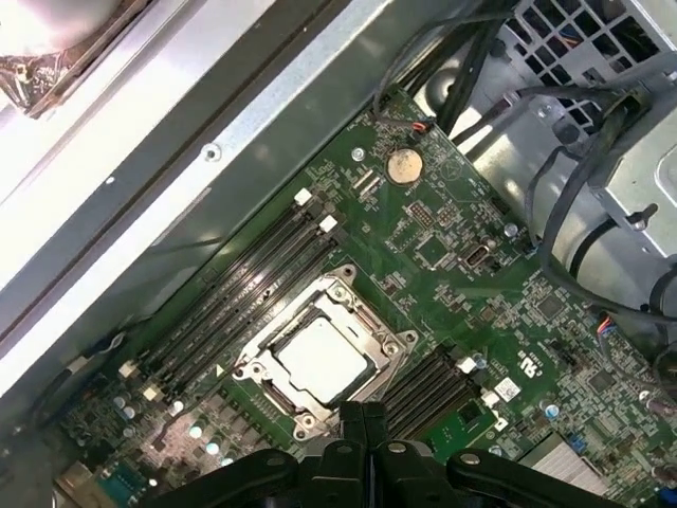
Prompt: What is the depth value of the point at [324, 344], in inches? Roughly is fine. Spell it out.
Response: Ten inches.

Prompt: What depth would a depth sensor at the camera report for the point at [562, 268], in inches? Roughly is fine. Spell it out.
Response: Ten inches.

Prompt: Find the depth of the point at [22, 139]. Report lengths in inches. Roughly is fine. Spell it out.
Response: Eleven inches.

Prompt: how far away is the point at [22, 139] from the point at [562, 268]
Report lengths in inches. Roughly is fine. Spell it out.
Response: Fourteen inches.

